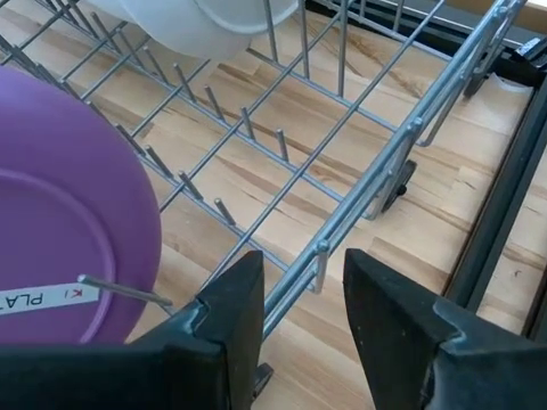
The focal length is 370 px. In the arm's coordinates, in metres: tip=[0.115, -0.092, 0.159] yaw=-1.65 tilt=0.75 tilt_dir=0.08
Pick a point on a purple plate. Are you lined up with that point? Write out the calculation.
Purple plate: at (11, 205)
Spot straight below the gripper: (323, 318)
Offset right in the picture ≈ -0.119 m
Offset up in the picture ≈ 0.031 m
Picture right, in the arm's axes = (cos(yaw), sin(yaw)) = (cos(-1.65), sin(-1.65)) = (-0.079, -0.997)
Picture up, in the arm's axes = (-sin(yaw), cos(yaw)) = (0.997, -0.079)
Move = offset right × picture right + offset up × picture up = -0.119 × (-0.079, -0.997) + 0.031 × (0.997, -0.079) = (0.040, 0.116) m
Goal = tip + move = (0.115, -0.092) + (0.040, 0.116) = (0.155, 0.024) m
Distance to move = √(0.040² + 0.116²) = 0.123 m
Lined up (within 0.02 m)? 0.123 ≥ 0.02, so no
